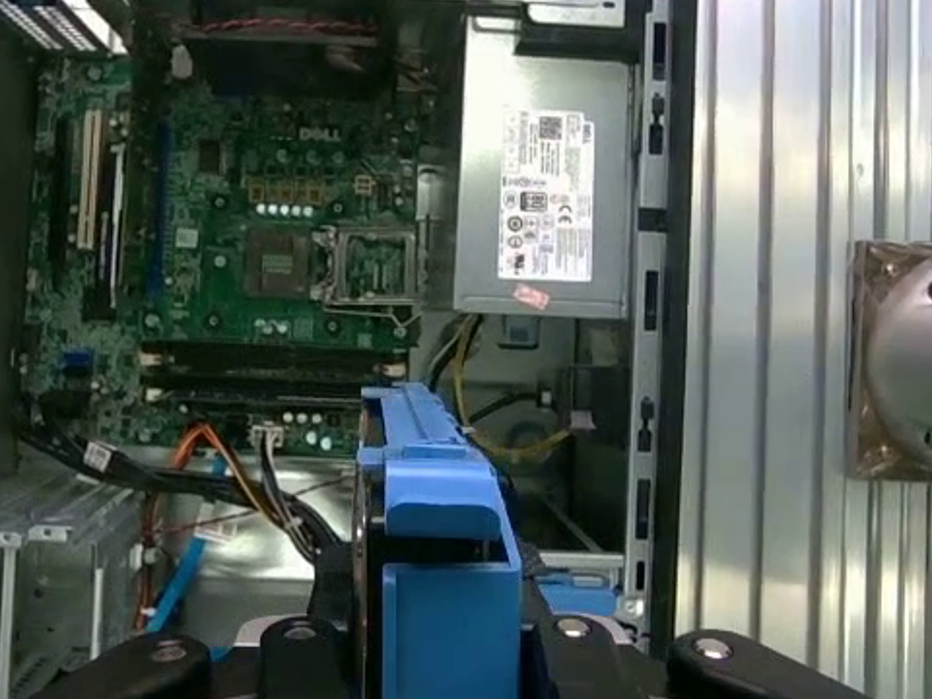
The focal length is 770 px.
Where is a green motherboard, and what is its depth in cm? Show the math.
Pixel: (224, 255)
Opposite edges: (30, 245), (419, 271)
Size in the image = √((419 - 30)² + (271 - 245)²) = 390 px
Physical size ≈ 24.6 cm
Depth = focal length × physical size / size in the image = 770 × 24.6 / 390 = 48.6 cm
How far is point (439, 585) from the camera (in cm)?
11.3
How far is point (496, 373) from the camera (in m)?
0.498
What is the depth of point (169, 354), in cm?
47.5
